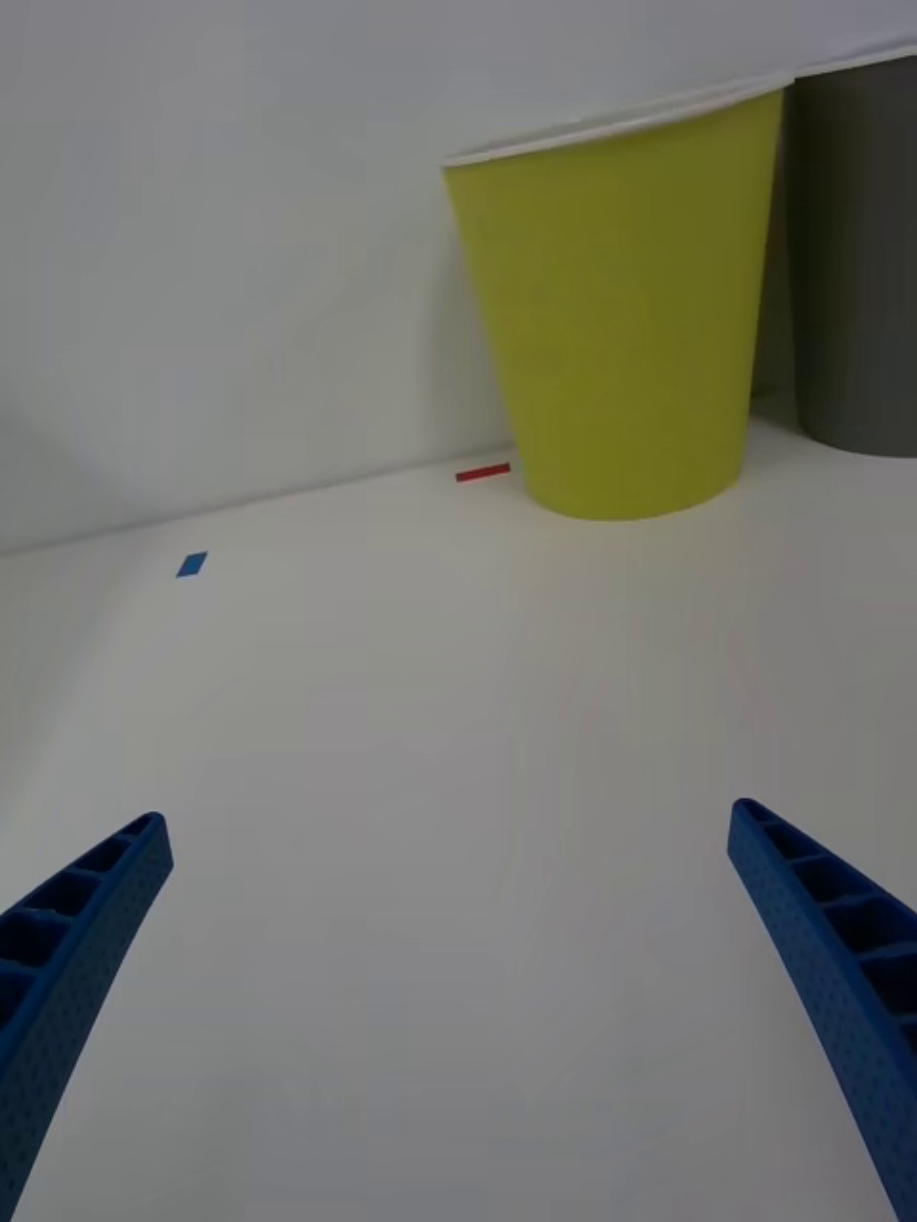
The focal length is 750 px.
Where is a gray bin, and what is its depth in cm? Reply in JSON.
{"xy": [858, 247], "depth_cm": 44.0}
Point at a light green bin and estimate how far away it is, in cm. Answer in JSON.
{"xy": [619, 316], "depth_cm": 42.3}
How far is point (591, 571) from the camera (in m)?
0.465
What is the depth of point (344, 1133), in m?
0.218
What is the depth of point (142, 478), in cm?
67.3
